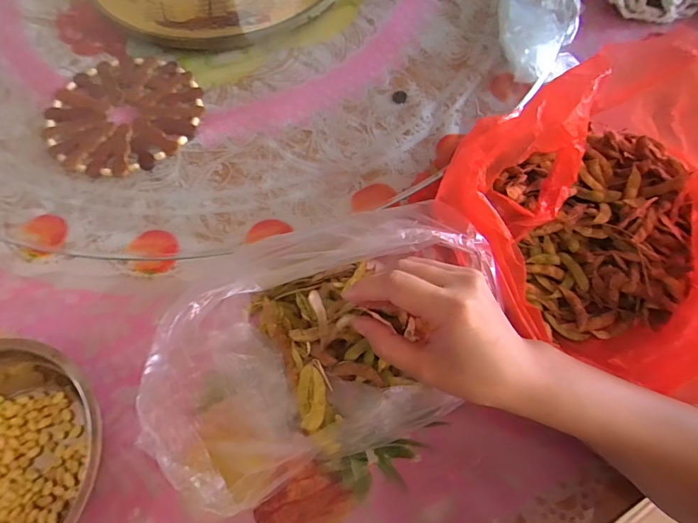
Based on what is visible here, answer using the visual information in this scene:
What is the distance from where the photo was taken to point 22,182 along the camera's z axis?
0.43m

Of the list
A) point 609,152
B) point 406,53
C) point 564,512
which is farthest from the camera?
point 406,53

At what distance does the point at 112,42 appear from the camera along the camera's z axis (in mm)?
498

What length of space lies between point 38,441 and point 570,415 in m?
0.39

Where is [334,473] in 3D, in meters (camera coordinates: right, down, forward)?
(-0.010, 0.162, 0.326)

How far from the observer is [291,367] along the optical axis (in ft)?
1.11

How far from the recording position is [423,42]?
18.83 inches

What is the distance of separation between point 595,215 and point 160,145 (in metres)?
0.42

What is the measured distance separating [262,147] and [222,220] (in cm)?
9.0

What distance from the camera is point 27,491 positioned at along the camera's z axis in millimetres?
326

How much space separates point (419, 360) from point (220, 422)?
0.601 ft

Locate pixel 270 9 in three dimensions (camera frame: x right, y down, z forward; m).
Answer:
(-0.088, -0.286, 0.486)

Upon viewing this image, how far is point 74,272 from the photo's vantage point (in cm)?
39.8

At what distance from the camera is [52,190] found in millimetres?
426

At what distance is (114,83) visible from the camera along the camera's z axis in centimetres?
47.1

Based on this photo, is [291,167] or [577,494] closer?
[577,494]

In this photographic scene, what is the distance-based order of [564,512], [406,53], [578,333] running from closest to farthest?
[564,512]
[578,333]
[406,53]

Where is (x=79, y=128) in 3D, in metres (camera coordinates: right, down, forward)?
(-0.274, -0.135, 0.446)

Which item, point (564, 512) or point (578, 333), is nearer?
point (564, 512)

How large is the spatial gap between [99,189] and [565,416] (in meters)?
0.44

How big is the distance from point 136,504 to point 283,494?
11.1 centimetres

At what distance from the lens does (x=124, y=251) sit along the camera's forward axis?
1.309ft

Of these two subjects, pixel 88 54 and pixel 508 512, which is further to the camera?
pixel 88 54
